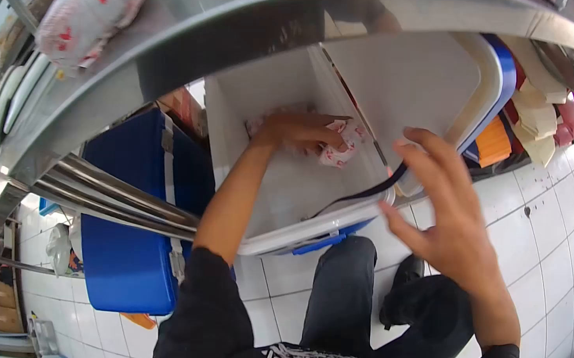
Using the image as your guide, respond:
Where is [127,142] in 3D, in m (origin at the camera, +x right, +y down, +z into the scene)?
(-0.360, -0.081, 0.449)

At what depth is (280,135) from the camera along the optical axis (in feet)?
1.20

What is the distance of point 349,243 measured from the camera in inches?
22.05

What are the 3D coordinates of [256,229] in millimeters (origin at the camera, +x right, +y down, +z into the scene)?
(-86, 144, 670)

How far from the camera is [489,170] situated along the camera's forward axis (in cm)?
68.8

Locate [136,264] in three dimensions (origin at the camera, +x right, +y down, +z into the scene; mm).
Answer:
(-324, 181, 418)

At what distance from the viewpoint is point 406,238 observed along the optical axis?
19.1cm

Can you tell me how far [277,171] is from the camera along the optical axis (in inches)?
28.70

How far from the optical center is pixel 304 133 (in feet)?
1.19

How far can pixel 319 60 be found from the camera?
55.1cm

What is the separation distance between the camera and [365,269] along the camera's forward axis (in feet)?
1.75

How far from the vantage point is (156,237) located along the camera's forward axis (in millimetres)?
436

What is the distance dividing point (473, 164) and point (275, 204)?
0.69m
